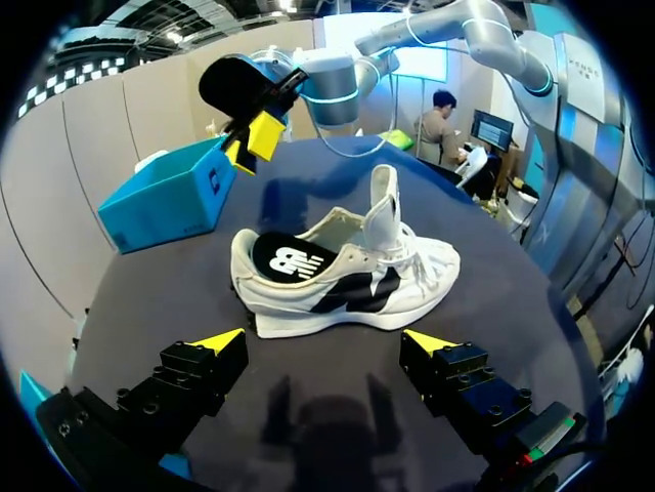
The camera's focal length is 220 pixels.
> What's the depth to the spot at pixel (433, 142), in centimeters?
Roughly 156.1 cm from the viewpoint.
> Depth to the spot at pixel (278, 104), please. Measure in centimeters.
Looks like 18.3 cm.
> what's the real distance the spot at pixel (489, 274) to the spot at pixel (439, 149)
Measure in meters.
~1.720 m
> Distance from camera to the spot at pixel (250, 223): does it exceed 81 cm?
no
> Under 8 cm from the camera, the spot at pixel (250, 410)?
no
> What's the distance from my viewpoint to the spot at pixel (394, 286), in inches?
About 8.7 in.
